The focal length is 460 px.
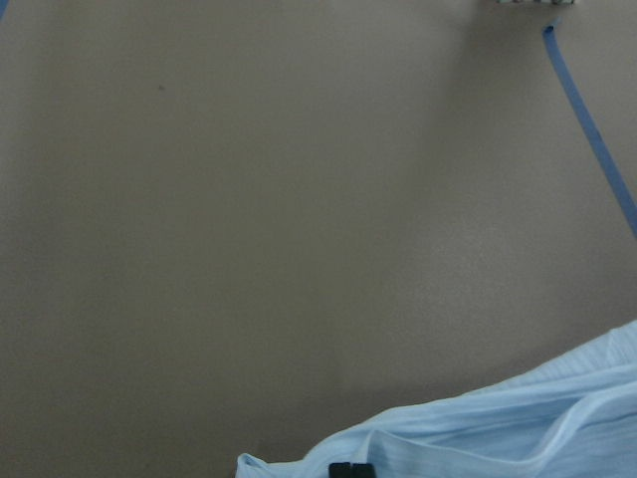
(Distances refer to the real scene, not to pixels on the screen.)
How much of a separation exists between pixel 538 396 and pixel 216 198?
185 millimetres

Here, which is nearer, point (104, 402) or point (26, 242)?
point (104, 402)

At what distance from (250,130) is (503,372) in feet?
0.640

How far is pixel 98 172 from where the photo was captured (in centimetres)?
26.3

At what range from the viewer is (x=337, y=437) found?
0.174m

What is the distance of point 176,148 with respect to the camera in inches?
10.82

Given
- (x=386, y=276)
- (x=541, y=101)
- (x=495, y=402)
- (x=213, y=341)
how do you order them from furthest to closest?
1. (x=541, y=101)
2. (x=386, y=276)
3. (x=213, y=341)
4. (x=495, y=402)

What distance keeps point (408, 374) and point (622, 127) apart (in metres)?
0.230

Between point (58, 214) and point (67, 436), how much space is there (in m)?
0.115

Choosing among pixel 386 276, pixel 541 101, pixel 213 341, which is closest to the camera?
pixel 213 341

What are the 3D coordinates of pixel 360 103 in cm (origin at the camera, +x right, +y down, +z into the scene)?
(2.7, -9.1, 30.3)

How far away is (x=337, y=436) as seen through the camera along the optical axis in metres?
0.174

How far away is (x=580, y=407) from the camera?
0.187m

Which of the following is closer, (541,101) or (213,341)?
(213,341)

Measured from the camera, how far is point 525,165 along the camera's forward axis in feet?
0.933

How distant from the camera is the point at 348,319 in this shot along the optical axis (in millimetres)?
228

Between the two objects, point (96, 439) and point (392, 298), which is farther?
point (392, 298)

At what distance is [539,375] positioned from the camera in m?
0.203

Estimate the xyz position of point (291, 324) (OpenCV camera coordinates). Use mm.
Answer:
(-13, 40, 225)

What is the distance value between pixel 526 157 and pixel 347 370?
0.176 m

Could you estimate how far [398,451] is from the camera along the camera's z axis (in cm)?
17.4

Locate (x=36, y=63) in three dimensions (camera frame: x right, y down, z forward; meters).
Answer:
(-0.186, -0.118, 0.304)

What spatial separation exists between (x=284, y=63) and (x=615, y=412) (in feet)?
0.899
